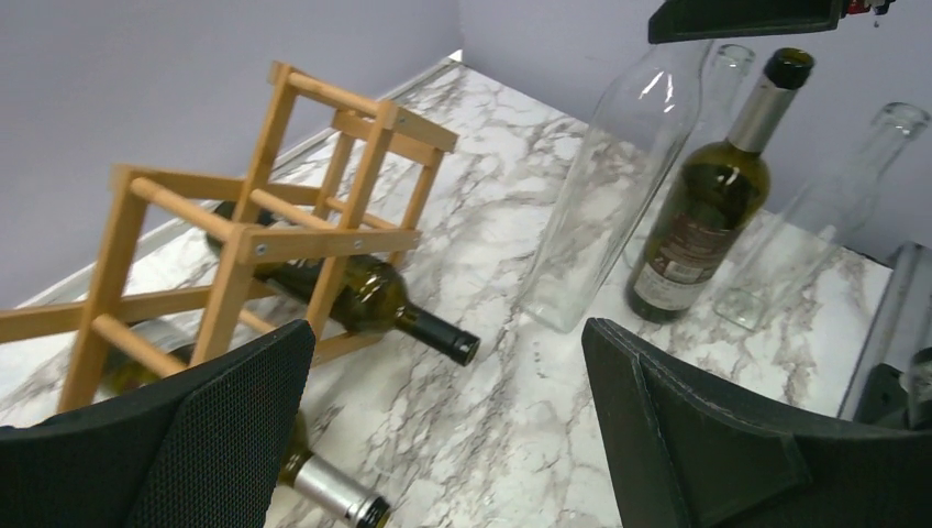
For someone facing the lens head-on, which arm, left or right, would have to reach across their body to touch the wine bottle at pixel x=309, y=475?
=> left
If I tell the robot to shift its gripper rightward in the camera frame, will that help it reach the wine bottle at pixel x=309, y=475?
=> no
